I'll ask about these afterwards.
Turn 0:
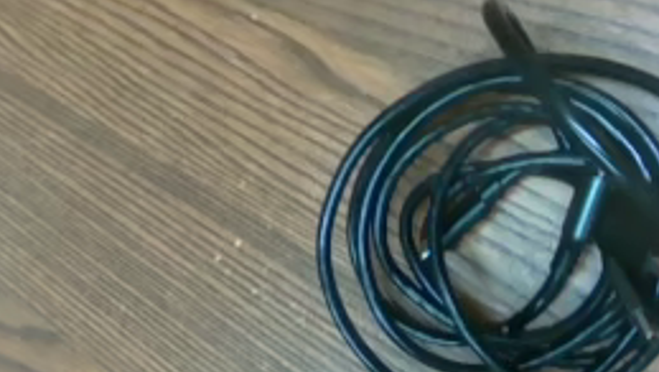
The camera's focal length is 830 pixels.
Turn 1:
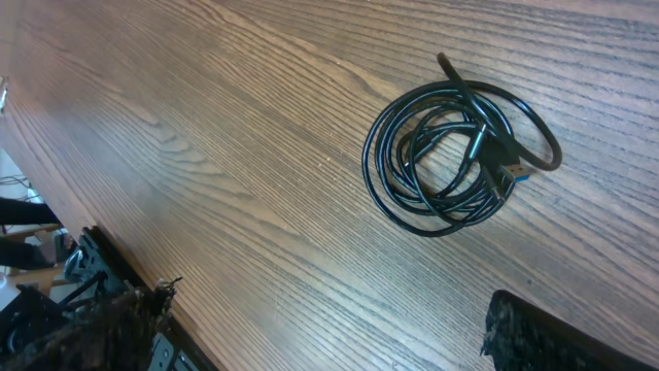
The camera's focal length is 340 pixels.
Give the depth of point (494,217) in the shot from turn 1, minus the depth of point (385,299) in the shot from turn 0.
-45 millimeters

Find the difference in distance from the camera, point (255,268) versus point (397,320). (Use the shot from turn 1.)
75 millimeters

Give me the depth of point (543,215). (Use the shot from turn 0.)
277 millimeters

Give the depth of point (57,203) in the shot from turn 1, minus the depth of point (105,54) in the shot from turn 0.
218 millimeters

